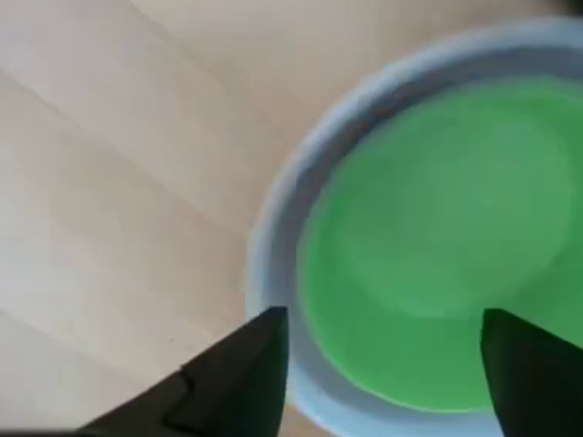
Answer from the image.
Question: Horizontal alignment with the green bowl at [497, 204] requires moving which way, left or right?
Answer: Right.

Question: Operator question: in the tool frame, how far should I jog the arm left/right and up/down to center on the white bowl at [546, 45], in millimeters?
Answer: Right by 45 millimeters, up by 60 millimeters.

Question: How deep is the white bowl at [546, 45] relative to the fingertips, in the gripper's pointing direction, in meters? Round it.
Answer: 0.05 meters.

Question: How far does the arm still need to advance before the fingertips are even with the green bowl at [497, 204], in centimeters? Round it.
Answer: 9 centimeters.

